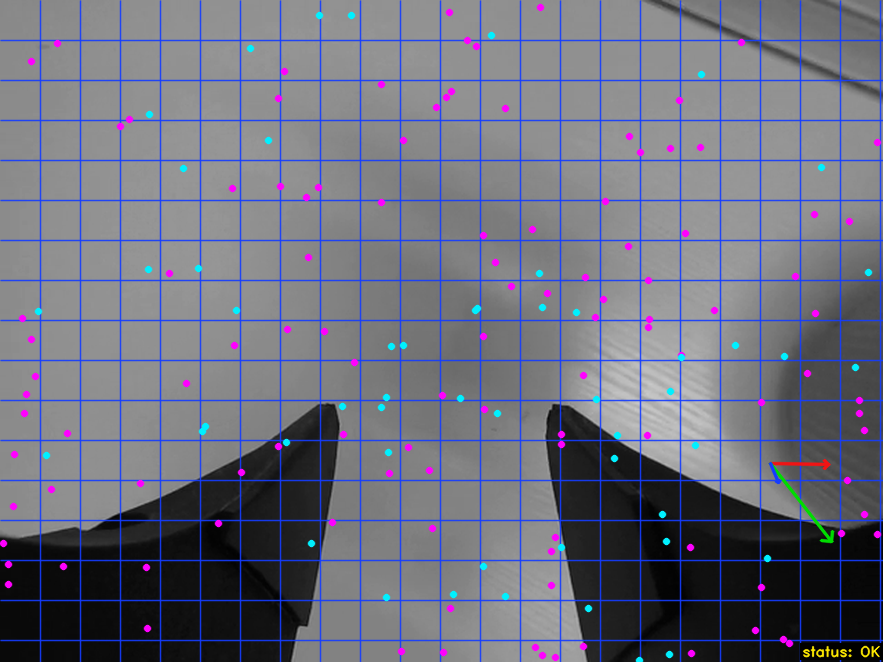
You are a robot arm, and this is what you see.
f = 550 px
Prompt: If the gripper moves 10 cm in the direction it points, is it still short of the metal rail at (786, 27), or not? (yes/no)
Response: yes

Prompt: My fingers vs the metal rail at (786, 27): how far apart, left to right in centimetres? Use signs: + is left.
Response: -16.9

